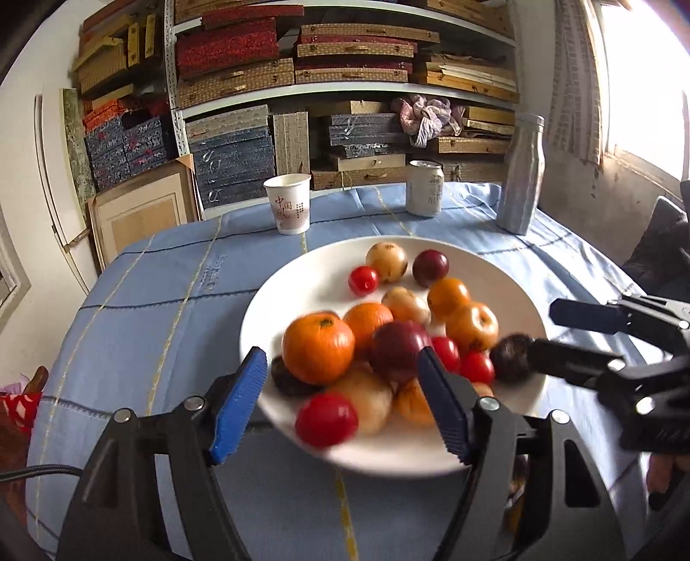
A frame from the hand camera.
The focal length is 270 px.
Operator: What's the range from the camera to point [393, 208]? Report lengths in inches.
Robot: 18.5 in.
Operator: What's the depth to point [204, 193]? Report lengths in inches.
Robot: 43.9 in.
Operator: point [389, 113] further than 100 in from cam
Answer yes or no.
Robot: No.
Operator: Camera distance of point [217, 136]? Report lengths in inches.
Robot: 38.6 in.
